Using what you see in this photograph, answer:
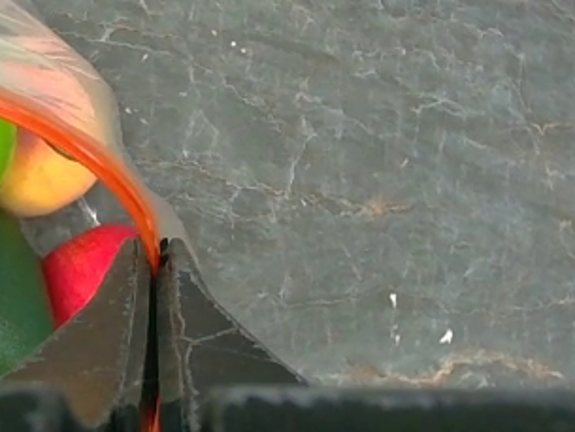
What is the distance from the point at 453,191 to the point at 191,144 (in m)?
0.185

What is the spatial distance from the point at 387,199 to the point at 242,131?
0.107m

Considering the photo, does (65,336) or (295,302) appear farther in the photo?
(295,302)

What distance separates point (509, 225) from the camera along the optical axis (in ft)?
1.717

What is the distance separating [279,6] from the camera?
442 millimetres

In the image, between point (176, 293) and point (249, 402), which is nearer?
point (249, 402)

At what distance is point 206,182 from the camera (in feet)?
1.360

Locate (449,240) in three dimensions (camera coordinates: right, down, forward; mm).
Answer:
(102, 15, 498)

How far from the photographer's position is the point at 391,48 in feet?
1.578

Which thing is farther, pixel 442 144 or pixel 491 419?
pixel 442 144

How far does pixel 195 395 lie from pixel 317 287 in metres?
0.374

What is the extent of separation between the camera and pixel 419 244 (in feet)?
1.594

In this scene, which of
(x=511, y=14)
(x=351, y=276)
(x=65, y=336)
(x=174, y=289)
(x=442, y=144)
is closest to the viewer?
(x=65, y=336)

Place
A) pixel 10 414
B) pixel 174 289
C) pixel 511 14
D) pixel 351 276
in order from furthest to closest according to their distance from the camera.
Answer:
1. pixel 511 14
2. pixel 351 276
3. pixel 174 289
4. pixel 10 414

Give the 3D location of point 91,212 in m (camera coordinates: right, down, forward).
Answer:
(-0.103, -0.002, 0.376)

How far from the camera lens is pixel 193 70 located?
0.412 metres

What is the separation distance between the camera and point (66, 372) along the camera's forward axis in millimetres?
81

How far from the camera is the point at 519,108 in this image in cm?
53.2

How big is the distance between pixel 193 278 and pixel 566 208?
0.477m

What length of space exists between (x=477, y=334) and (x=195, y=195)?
215 millimetres

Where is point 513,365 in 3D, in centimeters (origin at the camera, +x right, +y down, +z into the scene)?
(14.5, 9.7, 52.1)

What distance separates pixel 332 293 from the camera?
17.84 inches

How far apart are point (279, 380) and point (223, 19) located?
0.367 metres
